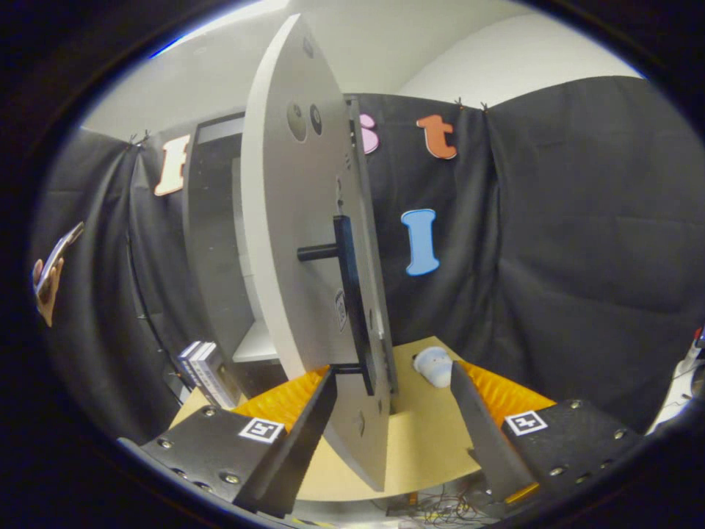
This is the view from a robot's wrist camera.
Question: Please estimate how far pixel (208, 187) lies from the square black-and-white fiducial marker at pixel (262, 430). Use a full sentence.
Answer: The actual distance between pixel (208, 187) and the square black-and-white fiducial marker at pixel (262, 430) is close to 62.4 centimeters.

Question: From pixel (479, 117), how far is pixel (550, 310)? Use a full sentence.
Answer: In the real scene, pixel (479, 117) and pixel (550, 310) are separated by 125.5 centimeters, point to point.

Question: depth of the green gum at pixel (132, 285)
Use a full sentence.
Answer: I can't spot any green gum.

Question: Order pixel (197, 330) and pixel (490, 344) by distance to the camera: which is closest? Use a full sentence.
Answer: Between pixel (197, 330) and pixel (490, 344), the lens is nearest to pixel (197, 330).

